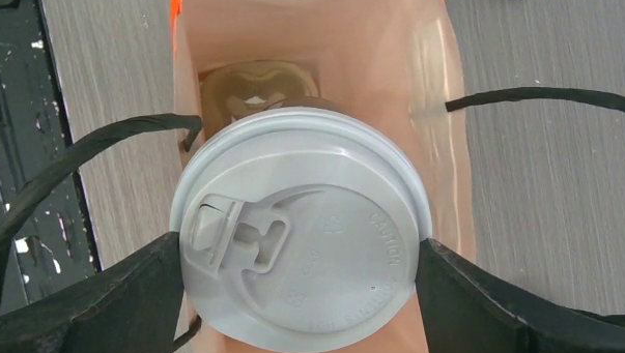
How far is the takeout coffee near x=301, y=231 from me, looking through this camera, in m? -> Roughly 0.137 meters
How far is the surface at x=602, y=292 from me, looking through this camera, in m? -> Roughly 0.540 meters
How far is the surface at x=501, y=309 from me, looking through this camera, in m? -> Roughly 0.084 meters
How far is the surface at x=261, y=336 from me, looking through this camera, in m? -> Roughly 0.149 meters
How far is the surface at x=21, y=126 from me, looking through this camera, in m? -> Roughly 0.392 meters
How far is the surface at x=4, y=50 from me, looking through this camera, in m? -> Roughly 0.388 meters
